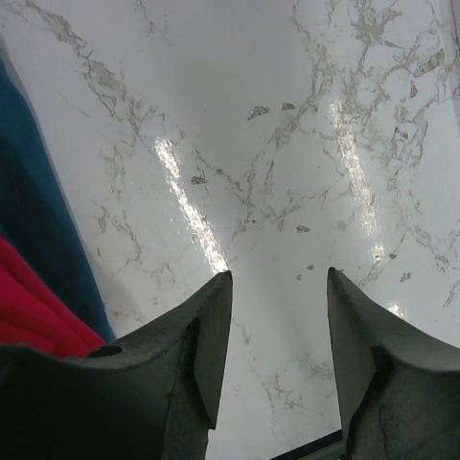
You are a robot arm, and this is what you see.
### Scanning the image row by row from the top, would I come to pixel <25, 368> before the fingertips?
no

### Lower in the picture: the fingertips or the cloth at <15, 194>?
the fingertips

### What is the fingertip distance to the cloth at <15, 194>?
19 centimeters

